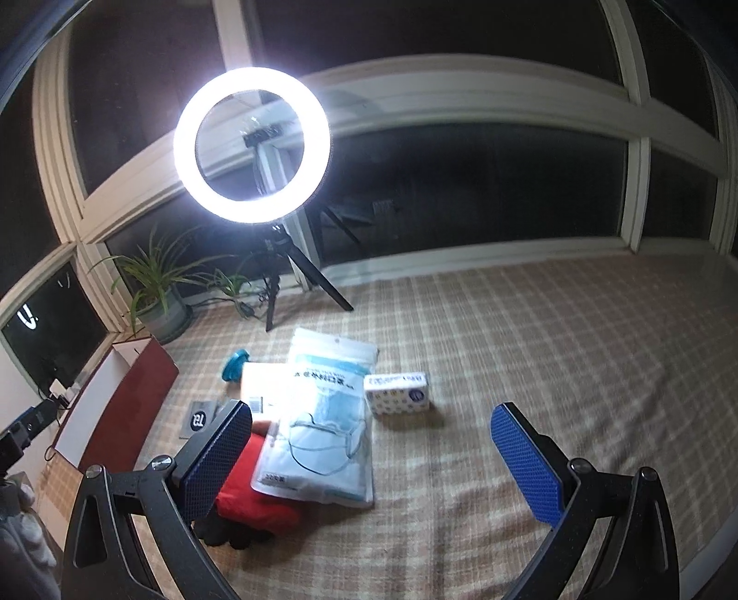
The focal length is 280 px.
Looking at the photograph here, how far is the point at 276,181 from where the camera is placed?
48.8 centimetres

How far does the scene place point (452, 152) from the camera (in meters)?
0.495

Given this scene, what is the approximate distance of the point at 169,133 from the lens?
0.394 metres

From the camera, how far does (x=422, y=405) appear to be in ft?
1.081

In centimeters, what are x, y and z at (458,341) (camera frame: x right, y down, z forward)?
(13.8, 3.3, 43.3)

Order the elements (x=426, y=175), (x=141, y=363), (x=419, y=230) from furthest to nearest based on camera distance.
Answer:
(x=419, y=230)
(x=426, y=175)
(x=141, y=363)

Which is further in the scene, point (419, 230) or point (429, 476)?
point (419, 230)

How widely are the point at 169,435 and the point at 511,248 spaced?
80.0 cm

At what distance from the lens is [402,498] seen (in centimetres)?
26.3

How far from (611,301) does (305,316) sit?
627 millimetres

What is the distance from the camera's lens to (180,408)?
416mm

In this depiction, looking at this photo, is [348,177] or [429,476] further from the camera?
[348,177]

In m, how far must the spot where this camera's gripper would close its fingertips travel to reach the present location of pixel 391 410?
0.224

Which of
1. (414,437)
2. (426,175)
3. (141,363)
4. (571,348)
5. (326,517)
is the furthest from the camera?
(426,175)

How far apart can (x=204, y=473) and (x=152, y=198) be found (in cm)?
71.6

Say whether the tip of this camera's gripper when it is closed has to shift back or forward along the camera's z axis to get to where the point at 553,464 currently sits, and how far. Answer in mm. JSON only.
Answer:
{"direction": "back", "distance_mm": 65}

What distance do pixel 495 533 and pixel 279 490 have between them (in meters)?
0.223

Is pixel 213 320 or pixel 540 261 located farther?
pixel 213 320

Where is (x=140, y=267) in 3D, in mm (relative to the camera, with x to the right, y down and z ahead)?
(-555, -129, 517)

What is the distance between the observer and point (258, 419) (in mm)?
309

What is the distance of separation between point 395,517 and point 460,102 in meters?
0.621

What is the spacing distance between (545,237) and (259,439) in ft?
2.389

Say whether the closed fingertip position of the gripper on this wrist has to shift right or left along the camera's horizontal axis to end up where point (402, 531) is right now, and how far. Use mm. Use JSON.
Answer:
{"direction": "right", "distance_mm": 32}

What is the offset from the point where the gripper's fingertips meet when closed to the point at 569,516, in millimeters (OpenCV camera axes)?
(48, 11, -85)

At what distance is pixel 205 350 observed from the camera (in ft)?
1.781

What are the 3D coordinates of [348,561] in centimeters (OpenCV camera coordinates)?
(-2.2, 24.5, 21.2)

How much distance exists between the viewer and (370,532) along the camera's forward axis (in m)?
0.236
